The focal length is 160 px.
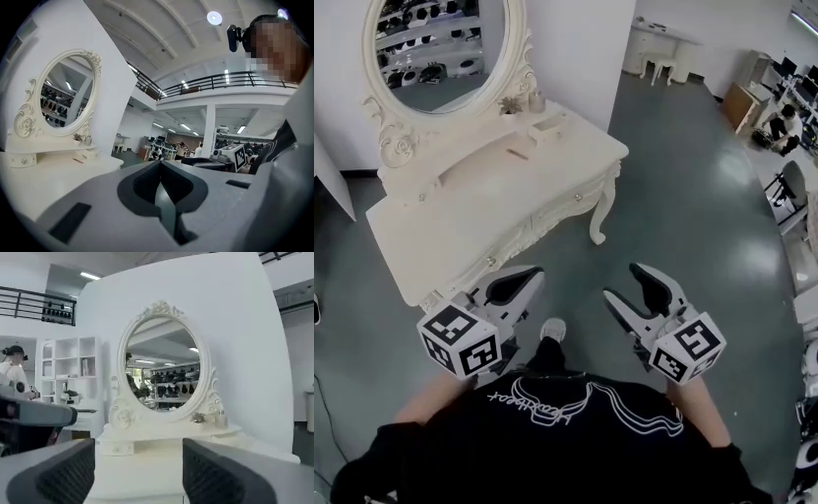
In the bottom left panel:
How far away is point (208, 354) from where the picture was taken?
882 mm

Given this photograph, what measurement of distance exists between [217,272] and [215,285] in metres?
0.13

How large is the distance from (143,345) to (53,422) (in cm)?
82.1

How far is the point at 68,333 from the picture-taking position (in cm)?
327.9

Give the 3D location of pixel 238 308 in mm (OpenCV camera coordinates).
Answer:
(593, -480, 997)

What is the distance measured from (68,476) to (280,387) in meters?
1.13

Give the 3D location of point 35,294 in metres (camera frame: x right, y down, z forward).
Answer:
(-3.058, -2.108, 2.938)

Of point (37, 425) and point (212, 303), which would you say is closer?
point (37, 425)

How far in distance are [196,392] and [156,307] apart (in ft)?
1.79

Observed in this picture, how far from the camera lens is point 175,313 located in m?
0.88

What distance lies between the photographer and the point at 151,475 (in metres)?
0.54

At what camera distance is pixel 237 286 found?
99.6 centimetres

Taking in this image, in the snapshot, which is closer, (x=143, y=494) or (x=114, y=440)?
(x=143, y=494)

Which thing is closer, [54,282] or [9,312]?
[9,312]

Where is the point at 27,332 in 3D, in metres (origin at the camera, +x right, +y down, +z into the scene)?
(-2.925, -1.016, 2.735)

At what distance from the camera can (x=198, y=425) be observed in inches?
31.07

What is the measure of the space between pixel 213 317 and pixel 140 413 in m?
0.88

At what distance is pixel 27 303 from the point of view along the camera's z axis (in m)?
2.83

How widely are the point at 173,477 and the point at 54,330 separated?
3882mm

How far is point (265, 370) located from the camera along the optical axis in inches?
35.64

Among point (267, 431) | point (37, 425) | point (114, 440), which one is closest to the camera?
point (37, 425)

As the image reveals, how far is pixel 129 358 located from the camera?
915 mm

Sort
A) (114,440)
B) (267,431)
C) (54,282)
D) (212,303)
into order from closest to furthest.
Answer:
(114,440), (267,431), (212,303), (54,282)
